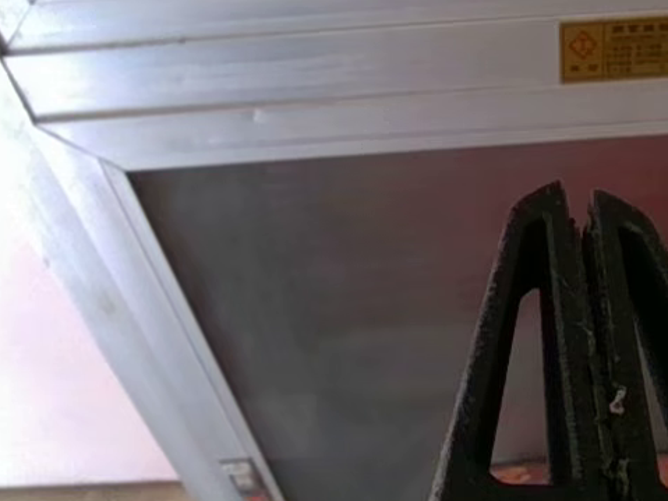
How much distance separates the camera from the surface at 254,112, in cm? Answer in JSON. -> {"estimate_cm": 46}
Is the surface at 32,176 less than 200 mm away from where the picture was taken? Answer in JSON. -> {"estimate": false}
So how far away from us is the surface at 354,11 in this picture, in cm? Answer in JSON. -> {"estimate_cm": 41}
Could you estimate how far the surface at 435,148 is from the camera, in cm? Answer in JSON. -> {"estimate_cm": 46}
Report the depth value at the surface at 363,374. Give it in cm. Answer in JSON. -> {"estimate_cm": 62}
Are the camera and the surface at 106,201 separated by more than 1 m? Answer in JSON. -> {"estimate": false}
